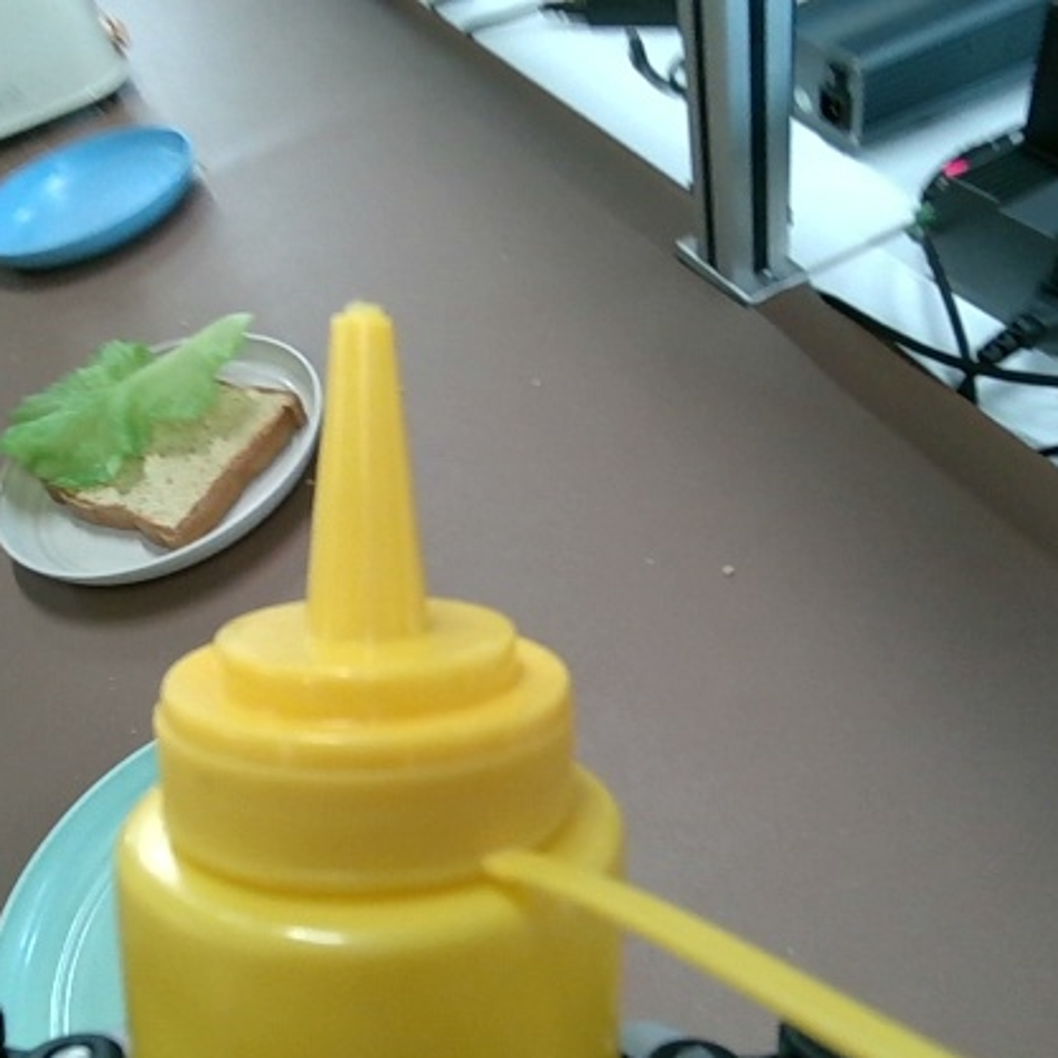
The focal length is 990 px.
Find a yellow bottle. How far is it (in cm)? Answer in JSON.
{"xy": [376, 1026], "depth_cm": 8.3}
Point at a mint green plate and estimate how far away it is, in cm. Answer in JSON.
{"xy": [49, 975], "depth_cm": 37.2}
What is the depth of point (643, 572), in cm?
45.0
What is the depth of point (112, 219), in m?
0.754
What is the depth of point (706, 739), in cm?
38.8
